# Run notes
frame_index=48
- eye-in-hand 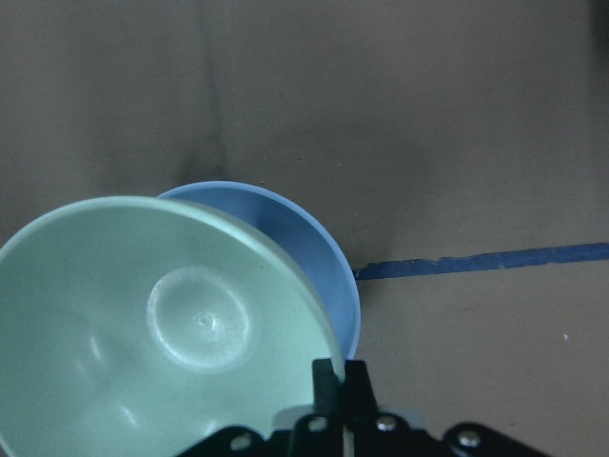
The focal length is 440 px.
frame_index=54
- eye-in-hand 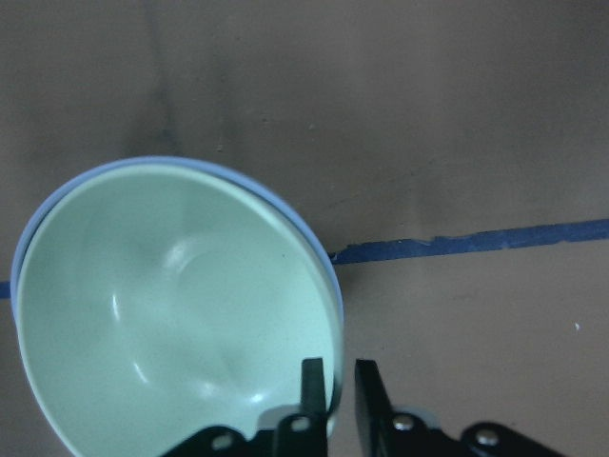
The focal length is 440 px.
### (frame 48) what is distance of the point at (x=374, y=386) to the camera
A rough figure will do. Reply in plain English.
Close to 0.28 m.

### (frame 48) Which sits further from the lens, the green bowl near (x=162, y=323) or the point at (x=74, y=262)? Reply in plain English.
The green bowl near (x=162, y=323) lies farther out.

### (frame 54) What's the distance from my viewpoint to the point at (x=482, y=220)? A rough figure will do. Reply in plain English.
I'd say 0.22 m.

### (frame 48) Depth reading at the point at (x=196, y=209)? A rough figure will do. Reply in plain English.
0.15 m or so.

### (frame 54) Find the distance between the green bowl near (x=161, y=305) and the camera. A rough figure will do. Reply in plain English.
Depth: 0.22 m.

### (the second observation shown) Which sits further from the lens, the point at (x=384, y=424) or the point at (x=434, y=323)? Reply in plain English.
The point at (x=434, y=323) is further away.

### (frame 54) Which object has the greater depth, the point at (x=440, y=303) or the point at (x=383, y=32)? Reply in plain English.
The point at (x=440, y=303) is the more distant one.

